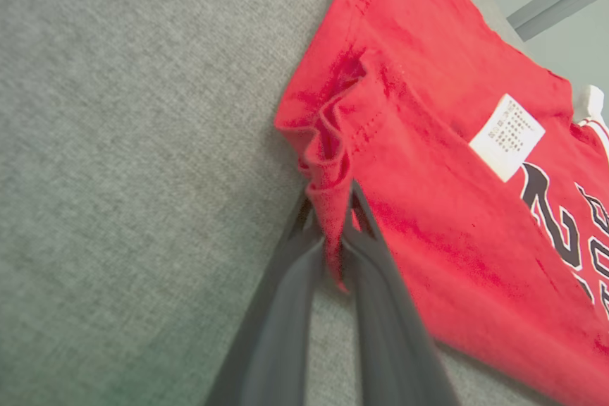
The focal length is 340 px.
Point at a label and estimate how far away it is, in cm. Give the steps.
Pixel: (507, 137)
Edge pixels: (487, 163), (526, 110)
Apparent span = √((526 - 487)² + (163 - 110)²) = 66 px
True span ≈ 2.9 cm
Distance from the camera = focal length × true span / apparent span = 340 × 2.9 / 66 = 14.9 cm
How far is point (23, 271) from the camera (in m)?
0.074
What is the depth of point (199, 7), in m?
0.111
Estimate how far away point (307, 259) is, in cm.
7.6
